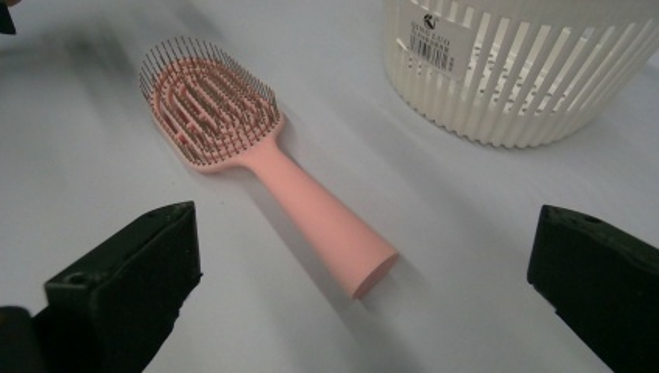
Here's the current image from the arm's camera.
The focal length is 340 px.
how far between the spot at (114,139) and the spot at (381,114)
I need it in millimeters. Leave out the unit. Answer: 195
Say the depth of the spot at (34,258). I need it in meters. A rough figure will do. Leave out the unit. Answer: 0.20
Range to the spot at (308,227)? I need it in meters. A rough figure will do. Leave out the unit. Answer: 0.16
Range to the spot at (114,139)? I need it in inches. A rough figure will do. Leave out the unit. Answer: 10
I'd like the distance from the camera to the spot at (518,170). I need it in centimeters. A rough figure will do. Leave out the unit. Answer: 20
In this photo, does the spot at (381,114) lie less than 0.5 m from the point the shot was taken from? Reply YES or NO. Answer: YES
